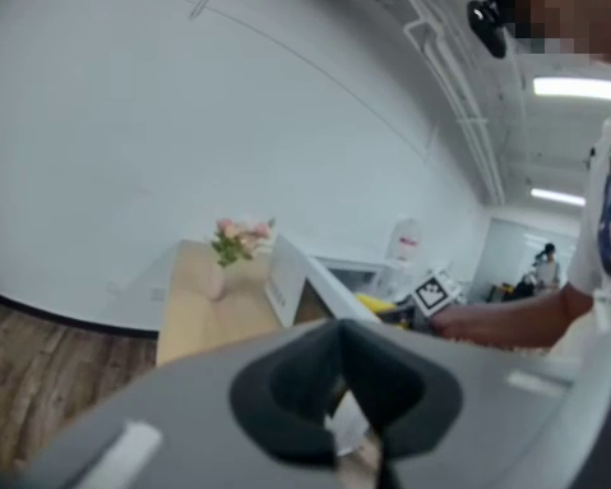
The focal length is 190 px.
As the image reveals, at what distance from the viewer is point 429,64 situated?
108.6 cm

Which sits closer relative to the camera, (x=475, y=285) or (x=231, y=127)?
(x=231, y=127)

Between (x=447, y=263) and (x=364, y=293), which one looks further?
(x=447, y=263)

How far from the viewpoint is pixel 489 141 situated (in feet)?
5.32

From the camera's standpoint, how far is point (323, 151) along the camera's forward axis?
4.294 ft

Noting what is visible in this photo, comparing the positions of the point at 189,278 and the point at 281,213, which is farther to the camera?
the point at 281,213

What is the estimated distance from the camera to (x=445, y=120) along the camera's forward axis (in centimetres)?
197.2

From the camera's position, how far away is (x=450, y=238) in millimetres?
2830

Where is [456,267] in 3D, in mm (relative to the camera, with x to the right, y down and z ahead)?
(3128, 560, 3307)

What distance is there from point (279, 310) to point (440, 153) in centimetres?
284.7

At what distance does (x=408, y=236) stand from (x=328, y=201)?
103.2 centimetres

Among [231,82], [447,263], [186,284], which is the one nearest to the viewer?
[186,284]

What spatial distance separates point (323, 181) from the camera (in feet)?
4.54

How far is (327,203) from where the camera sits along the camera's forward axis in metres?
1.46

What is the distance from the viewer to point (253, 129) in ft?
3.44

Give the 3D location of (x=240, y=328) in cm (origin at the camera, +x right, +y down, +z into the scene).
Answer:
(-18.5, 23.6, 52.2)

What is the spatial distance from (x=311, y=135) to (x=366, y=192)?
70.8 cm

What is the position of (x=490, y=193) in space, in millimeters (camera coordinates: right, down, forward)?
(4023, -1052, 2954)

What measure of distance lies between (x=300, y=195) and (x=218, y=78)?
0.91m

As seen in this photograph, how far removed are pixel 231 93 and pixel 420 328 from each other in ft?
4.52

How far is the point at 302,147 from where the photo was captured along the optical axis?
122.9 centimetres

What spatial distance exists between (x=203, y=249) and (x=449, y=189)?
3256 millimetres

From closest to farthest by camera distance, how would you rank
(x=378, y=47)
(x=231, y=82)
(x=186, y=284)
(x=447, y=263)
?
(x=186, y=284)
(x=231, y=82)
(x=378, y=47)
(x=447, y=263)
